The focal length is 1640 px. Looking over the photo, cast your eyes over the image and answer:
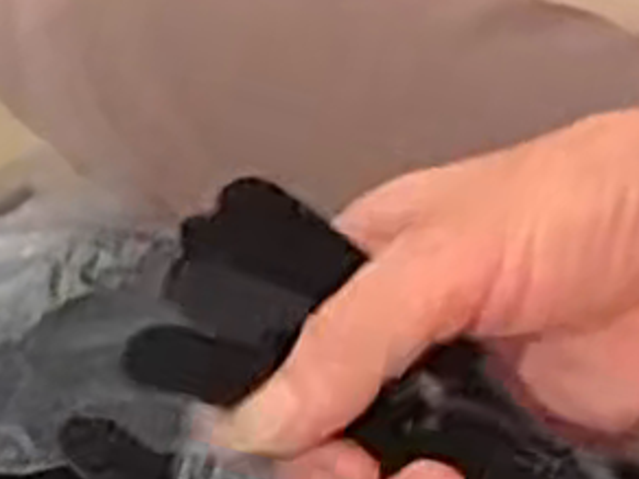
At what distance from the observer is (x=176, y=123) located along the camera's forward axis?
0.492 meters

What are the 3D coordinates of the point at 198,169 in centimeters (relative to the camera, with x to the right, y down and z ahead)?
(-3.6, -2.1, 49.4)

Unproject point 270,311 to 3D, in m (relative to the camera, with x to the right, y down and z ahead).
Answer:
(-0.010, 0.015, 0.335)

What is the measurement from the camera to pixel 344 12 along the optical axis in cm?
50.6

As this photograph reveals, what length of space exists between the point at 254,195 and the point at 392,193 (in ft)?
0.107

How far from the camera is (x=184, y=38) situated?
0.499m

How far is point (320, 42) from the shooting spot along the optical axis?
503 millimetres

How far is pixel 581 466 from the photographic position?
1.111 ft

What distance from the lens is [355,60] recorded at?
1.650 feet

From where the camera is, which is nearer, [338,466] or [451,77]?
[338,466]

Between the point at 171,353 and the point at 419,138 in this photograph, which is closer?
the point at 171,353

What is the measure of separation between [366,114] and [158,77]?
0.063 meters

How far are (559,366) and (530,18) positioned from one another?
189 millimetres

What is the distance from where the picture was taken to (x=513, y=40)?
1.661 ft

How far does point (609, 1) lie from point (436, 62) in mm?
454

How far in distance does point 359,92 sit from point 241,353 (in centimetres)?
17.9

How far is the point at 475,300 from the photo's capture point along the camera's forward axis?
317mm

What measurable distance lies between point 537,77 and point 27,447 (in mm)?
295

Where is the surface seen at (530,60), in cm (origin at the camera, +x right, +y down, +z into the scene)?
(6.5, -5.5, 50.5)

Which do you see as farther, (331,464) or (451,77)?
(451,77)

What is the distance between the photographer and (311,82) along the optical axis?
0.501 m
